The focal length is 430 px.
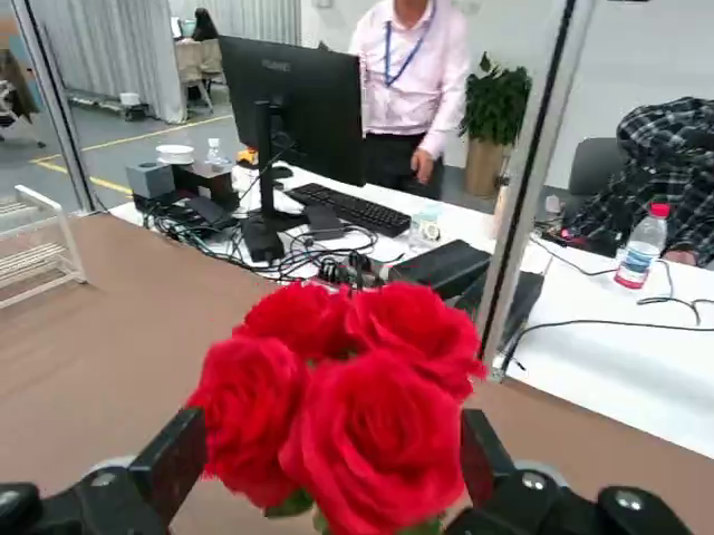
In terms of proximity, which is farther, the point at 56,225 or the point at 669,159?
the point at 669,159

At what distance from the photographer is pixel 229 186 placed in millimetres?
1277

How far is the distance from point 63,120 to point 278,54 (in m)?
0.588

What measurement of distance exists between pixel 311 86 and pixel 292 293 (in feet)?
3.013

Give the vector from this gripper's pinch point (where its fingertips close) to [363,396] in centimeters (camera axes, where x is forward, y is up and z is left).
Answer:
(2.8, -0.2, -1.0)

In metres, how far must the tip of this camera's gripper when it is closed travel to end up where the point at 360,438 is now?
0.028

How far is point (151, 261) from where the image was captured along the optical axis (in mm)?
1033

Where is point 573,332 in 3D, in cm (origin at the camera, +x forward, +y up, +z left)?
(87.3, -12.0, -43.6)

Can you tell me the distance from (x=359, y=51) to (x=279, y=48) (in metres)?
0.601

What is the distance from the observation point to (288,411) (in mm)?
190

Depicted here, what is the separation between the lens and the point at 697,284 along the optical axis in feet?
3.462

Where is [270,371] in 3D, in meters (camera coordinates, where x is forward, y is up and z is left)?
(0.196, -0.045, 0.040)

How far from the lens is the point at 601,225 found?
1629mm

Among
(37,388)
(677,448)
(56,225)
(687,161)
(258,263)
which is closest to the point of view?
(677,448)

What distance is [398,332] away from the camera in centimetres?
22.1

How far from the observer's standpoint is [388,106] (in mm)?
1574

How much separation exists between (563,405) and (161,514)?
724 mm

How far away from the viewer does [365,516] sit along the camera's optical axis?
16.7 centimetres

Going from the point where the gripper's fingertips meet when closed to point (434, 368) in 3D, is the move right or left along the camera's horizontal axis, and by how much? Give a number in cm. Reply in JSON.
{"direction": "right", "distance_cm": 4.4}

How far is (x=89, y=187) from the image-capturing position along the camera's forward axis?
4.020 ft

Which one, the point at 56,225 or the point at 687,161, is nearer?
the point at 56,225

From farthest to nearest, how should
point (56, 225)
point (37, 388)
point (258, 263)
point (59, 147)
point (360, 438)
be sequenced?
point (59, 147) > point (258, 263) > point (56, 225) > point (37, 388) > point (360, 438)

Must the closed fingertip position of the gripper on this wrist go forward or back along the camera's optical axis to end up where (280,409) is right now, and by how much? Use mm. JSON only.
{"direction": "forward", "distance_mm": 34}

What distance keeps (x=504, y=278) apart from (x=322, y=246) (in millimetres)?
602

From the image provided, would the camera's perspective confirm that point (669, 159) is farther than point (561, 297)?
Yes

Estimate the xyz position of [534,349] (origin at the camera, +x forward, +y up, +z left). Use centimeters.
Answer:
(82.4, -14.5, -33.6)

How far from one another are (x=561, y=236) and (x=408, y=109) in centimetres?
71.3
